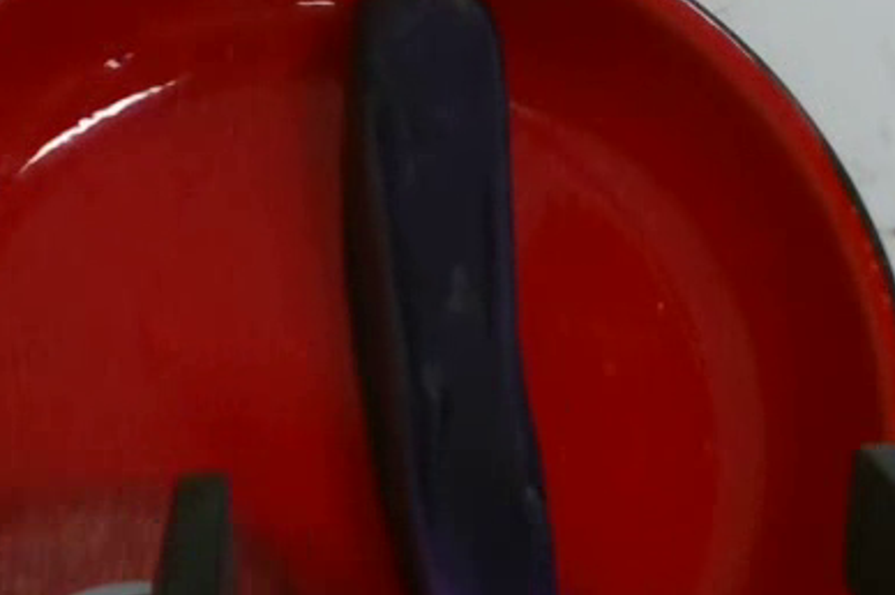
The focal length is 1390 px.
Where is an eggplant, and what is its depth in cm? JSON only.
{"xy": [441, 314], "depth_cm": 28.1}
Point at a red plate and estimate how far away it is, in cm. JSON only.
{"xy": [100, 363], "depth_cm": 31.2}
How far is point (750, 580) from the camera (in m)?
0.292
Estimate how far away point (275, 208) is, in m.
0.326
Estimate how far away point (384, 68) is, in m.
0.299
